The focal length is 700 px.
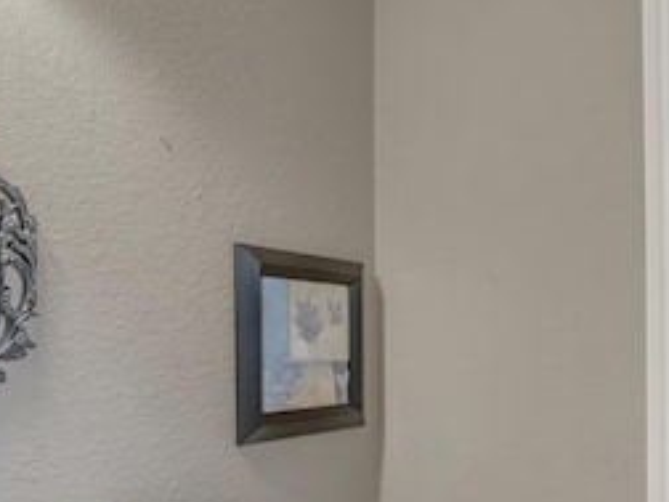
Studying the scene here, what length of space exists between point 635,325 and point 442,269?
0.53m

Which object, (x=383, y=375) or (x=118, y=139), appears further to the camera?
(x=383, y=375)

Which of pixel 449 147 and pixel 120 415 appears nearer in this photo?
pixel 120 415

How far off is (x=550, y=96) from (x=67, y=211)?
1.07 meters

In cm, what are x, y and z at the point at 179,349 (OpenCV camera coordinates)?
(-29, 20, 145)

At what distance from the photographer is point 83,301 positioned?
133 cm

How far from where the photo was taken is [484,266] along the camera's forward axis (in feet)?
5.69

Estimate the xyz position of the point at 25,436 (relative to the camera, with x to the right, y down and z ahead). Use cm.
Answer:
(-48, 31, 122)

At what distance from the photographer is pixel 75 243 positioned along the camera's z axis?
4.38 feet

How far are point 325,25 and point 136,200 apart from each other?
736 millimetres

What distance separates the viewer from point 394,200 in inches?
75.7

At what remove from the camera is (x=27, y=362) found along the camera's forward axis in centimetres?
124

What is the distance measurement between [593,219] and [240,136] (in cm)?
80

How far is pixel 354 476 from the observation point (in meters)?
1.77

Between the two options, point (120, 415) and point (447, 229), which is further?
point (447, 229)

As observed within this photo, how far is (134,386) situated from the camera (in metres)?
1.37

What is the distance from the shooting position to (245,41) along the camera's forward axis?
168 cm

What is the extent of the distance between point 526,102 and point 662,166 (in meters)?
0.38

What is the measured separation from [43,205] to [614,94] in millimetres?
1181

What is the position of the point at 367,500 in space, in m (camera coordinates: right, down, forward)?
(0.09, 0.66, 1.80)

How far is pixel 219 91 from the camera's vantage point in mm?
1608
